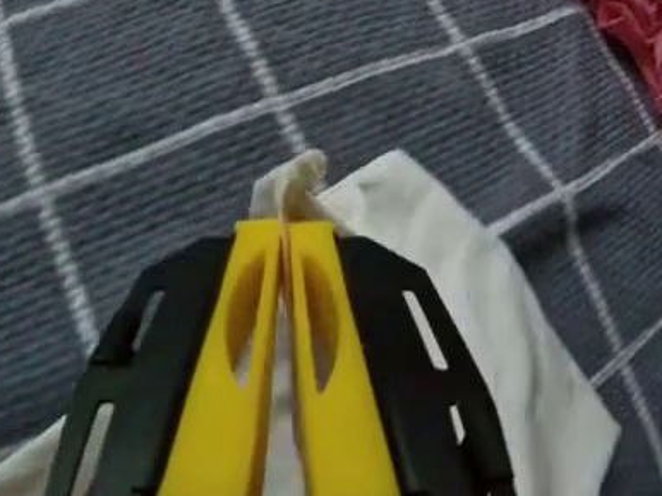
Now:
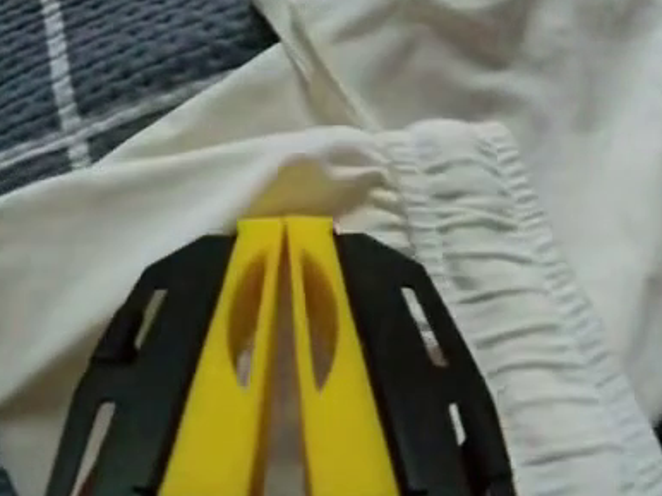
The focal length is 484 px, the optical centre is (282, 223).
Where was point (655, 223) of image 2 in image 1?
out of view
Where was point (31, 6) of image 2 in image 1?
out of view
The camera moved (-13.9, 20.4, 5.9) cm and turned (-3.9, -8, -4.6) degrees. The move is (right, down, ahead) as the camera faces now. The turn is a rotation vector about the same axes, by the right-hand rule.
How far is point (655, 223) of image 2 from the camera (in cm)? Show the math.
In image 1: out of view, so can't triangulate
Depth ≈ 21.2 cm
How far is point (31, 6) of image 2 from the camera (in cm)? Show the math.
In image 1: out of view, so can't triangulate
Depth ≈ 26.7 cm
